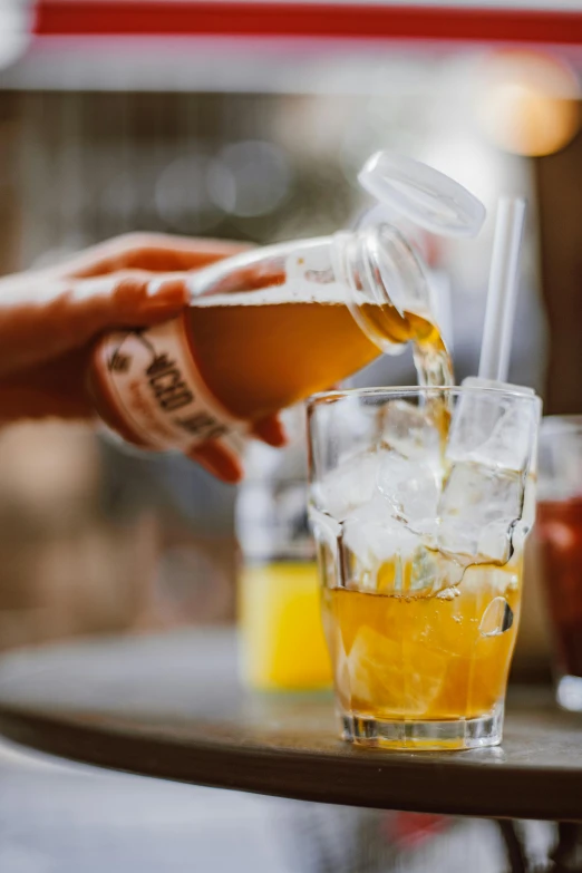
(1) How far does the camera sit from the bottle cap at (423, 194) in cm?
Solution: 52 cm
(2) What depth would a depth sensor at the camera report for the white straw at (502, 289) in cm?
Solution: 55 cm
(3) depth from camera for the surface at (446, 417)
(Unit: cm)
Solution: 52 cm
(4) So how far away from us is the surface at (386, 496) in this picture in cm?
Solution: 51 cm
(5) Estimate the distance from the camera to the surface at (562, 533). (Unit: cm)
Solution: 63 cm
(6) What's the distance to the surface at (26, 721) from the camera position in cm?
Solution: 57 cm
